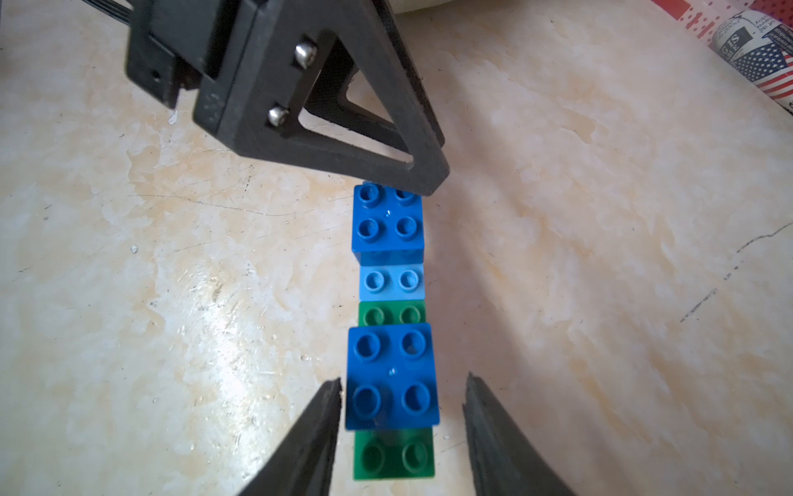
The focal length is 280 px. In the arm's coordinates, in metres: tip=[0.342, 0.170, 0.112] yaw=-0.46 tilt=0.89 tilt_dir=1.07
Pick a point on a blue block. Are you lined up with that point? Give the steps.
Blue block: at (392, 386)
Spot straight below the gripper: (401, 402)
Gap right in the image: about -0.004 m
Gap up in the image: about 0.005 m
Image right, in the arm's axes = (cos(yaw), sin(yaw)) = (cos(-0.46), sin(-0.46)) = (0.896, -0.444)
Image up, in the arm's axes = (-sin(yaw), cos(yaw)) = (0.444, 0.896)
Move = gap right * image right + gap up * image up = -0.004 * (0.896, -0.444) + 0.005 * (0.444, 0.896) = (-0.001, 0.006) m
Goal = tip + move = (0.342, 0.170) + (-0.001, 0.006) = (0.341, 0.176) m
Distance to move = sqrt((-0.001)^2 + 0.006^2) = 0.006 m
Lined up (within 0.02 m)? 0.006 < 0.02, so yes
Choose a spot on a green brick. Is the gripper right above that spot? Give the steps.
Green brick: at (392, 453)
Spot straight below the gripper: (401, 402)
Gap right in the image: about -0.003 m
Gap up in the image: about -0.016 m
Image right, in the arm's axes = (cos(yaw), sin(yaw)) = (cos(-0.46), sin(-0.46)) = (0.896, -0.444)
Image up, in the arm's axes = (-sin(yaw), cos(yaw)) = (0.444, 0.896)
Move = gap right * image right + gap up * image up = -0.003 * (0.896, -0.444) + (-0.016) * (0.444, 0.896) = (-0.010, -0.013) m
Goal = tip + move = (0.342, 0.170) + (-0.010, -0.013) = (0.332, 0.157) m
Distance to move = sqrt((-0.010)^2 + (-0.013)^2) = 0.016 m
Lined up (within 0.02 m)? 0.016 < 0.02, so yes
